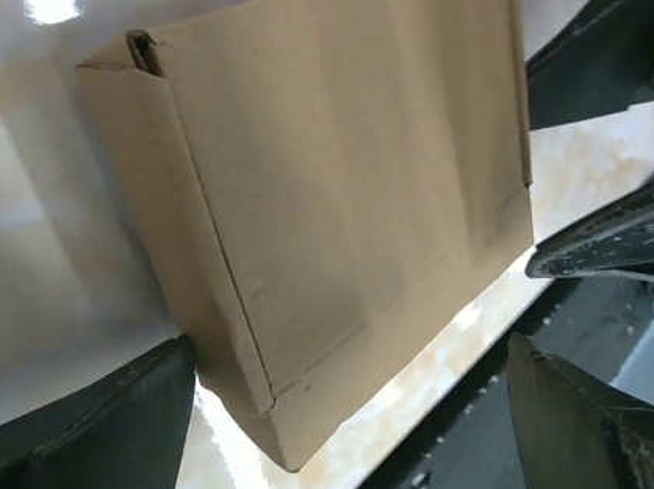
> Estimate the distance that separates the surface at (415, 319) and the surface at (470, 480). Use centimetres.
16.5 centimetres.
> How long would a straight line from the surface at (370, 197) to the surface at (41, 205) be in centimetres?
7.4 centimetres.
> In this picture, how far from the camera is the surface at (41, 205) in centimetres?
12.8 centimetres.
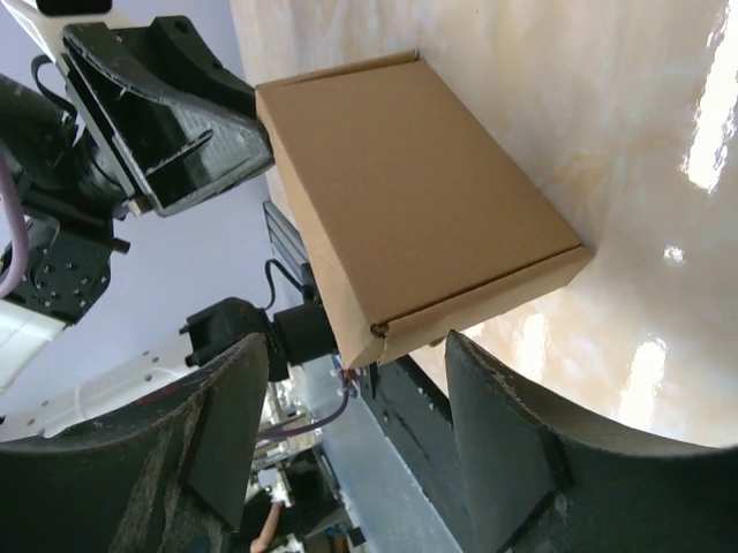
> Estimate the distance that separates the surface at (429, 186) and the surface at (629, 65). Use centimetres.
7.4 centimetres.
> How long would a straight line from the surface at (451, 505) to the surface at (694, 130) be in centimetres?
31.7 centimetres.
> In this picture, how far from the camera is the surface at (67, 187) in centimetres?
29.9 centimetres.
